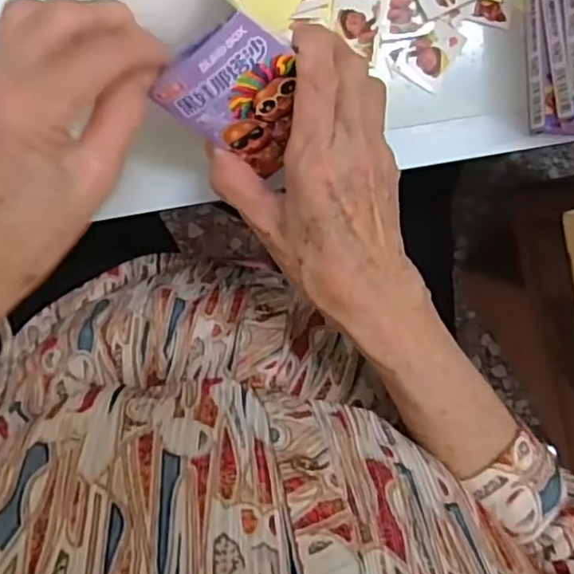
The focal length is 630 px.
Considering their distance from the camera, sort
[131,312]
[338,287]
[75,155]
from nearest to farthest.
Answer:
[75,155]
[338,287]
[131,312]

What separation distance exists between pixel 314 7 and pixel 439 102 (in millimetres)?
95

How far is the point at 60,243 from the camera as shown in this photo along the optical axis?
0.25m

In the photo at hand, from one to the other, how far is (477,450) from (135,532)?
18.6 centimetres

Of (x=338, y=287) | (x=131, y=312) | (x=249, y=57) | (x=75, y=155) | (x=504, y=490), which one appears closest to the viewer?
(x=75, y=155)

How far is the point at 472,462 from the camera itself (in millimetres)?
346

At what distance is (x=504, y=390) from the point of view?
1081mm

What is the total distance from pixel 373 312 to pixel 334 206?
0.06 m

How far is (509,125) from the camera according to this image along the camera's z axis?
1.238ft

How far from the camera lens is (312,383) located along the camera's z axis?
397 mm

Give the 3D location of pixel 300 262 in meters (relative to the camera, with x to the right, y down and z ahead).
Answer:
(0.007, -0.013, 0.304)

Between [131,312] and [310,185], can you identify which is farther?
[131,312]

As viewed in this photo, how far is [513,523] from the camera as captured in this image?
1.129 ft

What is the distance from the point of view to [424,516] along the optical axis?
11.46 inches

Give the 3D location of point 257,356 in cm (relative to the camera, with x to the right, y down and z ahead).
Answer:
(-1.8, 3.9, 38.9)

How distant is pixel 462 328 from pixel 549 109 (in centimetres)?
73.4

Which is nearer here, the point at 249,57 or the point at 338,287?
the point at 249,57

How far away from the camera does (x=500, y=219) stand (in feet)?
3.31

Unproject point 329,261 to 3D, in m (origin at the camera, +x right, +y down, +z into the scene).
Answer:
(0.020, -0.014, 0.299)

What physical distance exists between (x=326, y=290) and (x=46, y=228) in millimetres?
129

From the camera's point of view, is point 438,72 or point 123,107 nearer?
point 123,107

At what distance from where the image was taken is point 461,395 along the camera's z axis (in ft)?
1.12

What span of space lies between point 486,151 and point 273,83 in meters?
0.15
